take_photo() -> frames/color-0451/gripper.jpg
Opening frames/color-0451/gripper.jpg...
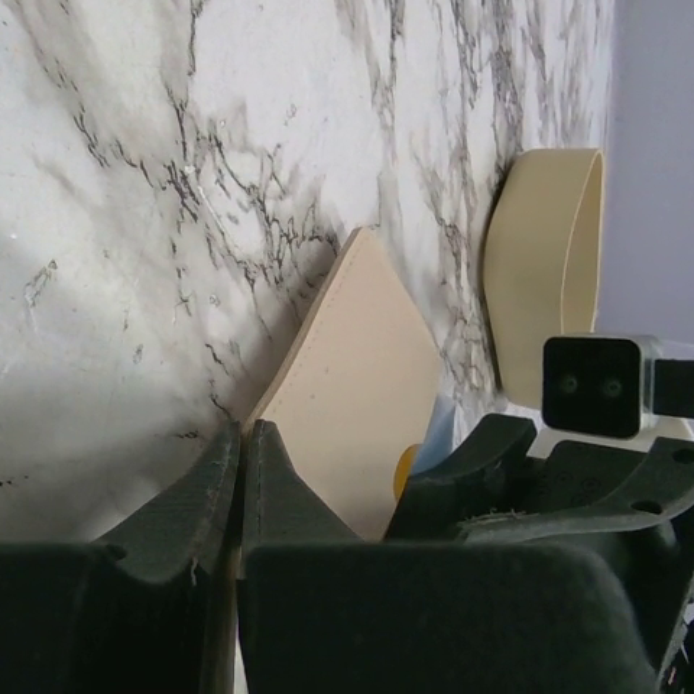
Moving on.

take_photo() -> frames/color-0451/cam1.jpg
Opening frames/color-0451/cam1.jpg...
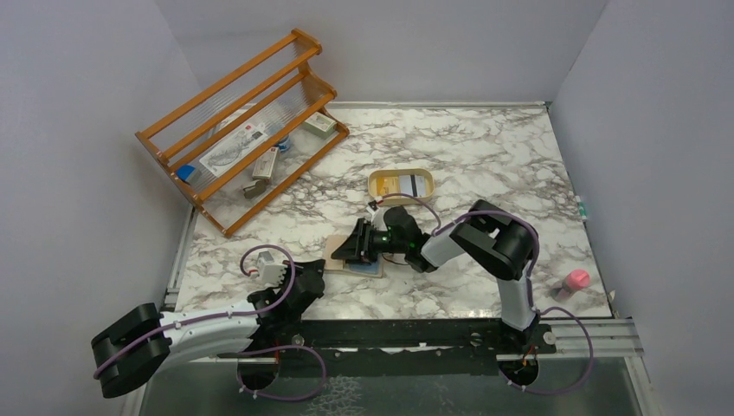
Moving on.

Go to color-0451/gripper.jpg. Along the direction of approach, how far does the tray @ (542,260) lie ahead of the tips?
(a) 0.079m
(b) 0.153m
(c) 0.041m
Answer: (b)
